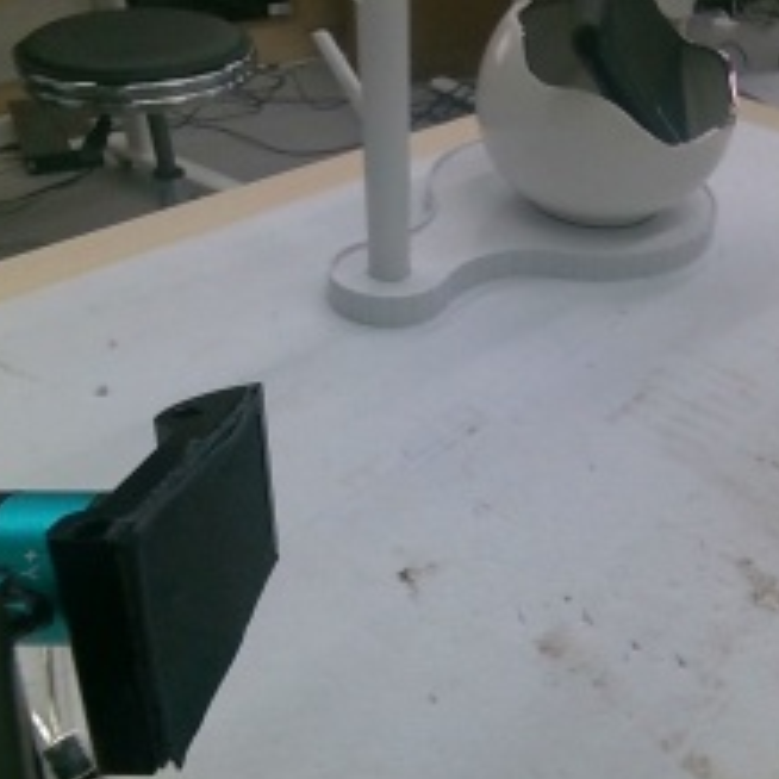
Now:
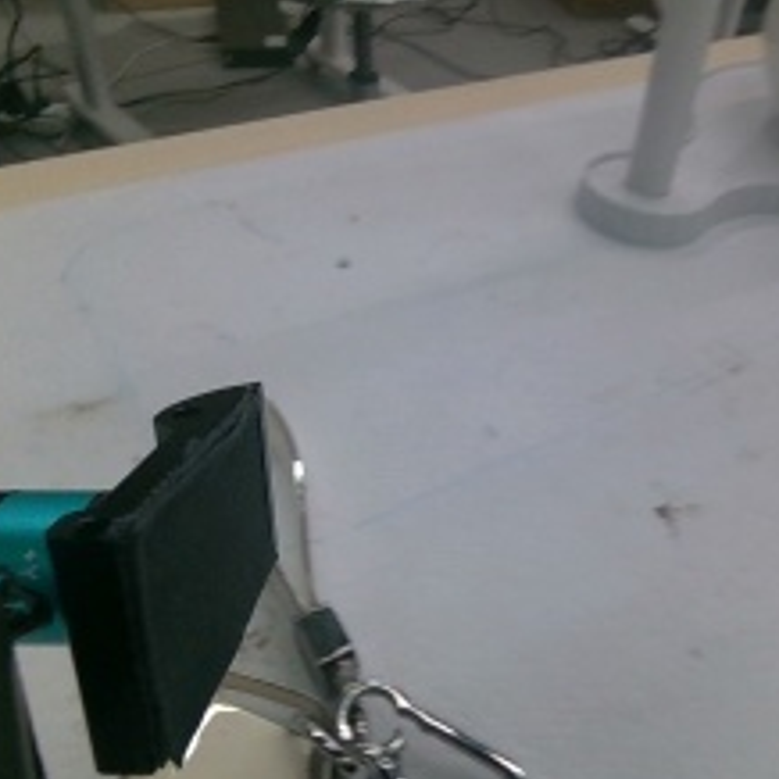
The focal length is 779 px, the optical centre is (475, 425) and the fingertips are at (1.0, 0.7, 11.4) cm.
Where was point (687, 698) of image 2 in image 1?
[425, 742]
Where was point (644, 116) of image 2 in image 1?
[368, 209]
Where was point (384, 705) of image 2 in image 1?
out of view
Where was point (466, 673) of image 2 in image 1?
[220, 764]
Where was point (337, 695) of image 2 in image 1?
out of view
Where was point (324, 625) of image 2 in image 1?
[67, 753]
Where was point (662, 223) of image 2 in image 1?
[404, 303]
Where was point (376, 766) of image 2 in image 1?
out of view
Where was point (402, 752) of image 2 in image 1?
out of view
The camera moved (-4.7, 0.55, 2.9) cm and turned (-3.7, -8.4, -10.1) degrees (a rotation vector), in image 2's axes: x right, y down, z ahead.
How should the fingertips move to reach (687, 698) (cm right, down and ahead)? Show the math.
In image 1: (425, 742)
Lens distortion: small
Corrected for the turn = (425, 742) rotated by (3.7, 8.4, 10.1) degrees = (490, 681)
Shift in x = 490 − 687 = -197 px
Pixels from centre = 490 − 475 = 15 px
Depth = (focal length × move right − pixels from centre × move ahead) ÷ shift = (779 × (-4.7) − 15 × 2.9) ÷ (-197) = (-3661.3 − 43.5) ÷ (-197) = -3704.8 ÷ (-197) = 18.8 cm
Right of the camera = (x − centre x) × depth ÷ focal length = (687 − 475) × 18.8 ÷ 779 = 5.1 cm
Down from the camera = (y − centre y) × depth ÷ focal length = (698 − 425) × 18.8 ÷ 779 = 6.6 cm
From the fingertips = (right, down, depth) − fingertips = (5.1, 6.6, 18.8) − (1.0, 0.7, 11.4) = (4.1, 5.9, 7.4) cm
Would closing now pinch that exact spot? no
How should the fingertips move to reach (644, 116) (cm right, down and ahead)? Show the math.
In image 1: (368, 209)
Lens distortion: small
Corrected for the turn = (368, 209) rotated by (3.7, 8.4, 10.1) degrees = (526, 150)
Shift in x = 526 − 644 = -118 px
Pixels from centre = 526 − 475 = 51 px
Depth = (focal length × move right − pixels from centre × move ahead) ÷ shift = (779 × (-4.7) − 51 × 2.9) ÷ (-118) = (-3661.3 − 147.9) ÷ (-118) = -3809.2 ÷ (-118) = 32.3 cm
Right of the camera = (x − centre x) × depth ÷ focal length = (644 − 475) × 32.3 ÷ 779 = 7.0 cm
Down from the camera = (y − centre y) × depth ÷ focal length = (116 − 425) × 32.3 ÷ 779 = -12.8 cm
From the fingertips = (right, down, depth) − fingertips = (7.0, -12.8, 32.3) − (1.0, 0.7, 11.4) = (6.0, -13.5, 20.9) cm
Would closing now pinch that exact spot? no
